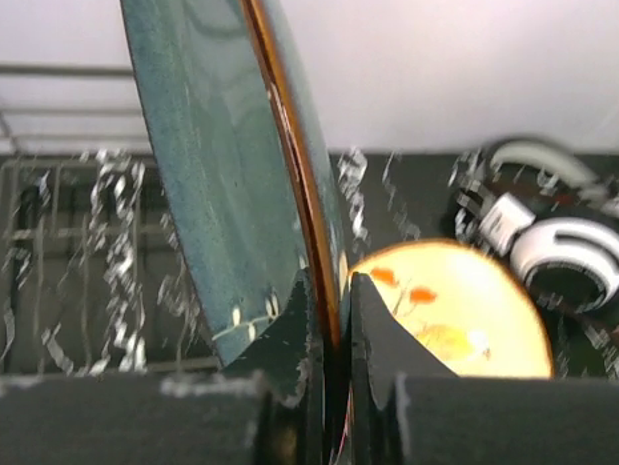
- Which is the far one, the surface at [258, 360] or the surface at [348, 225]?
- the surface at [348, 225]
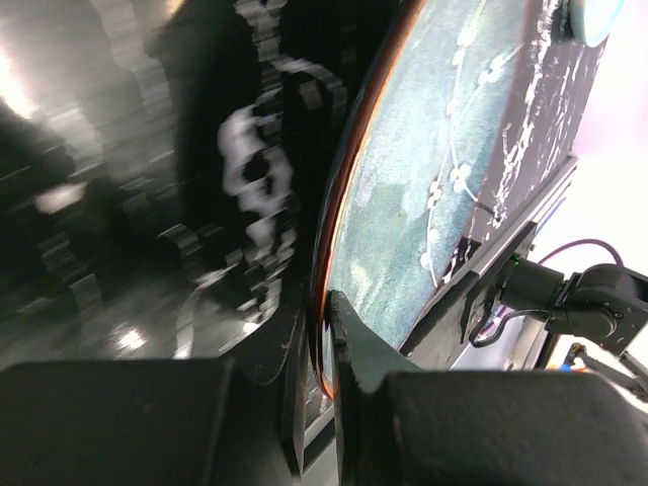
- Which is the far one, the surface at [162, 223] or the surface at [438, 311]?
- the surface at [438, 311]
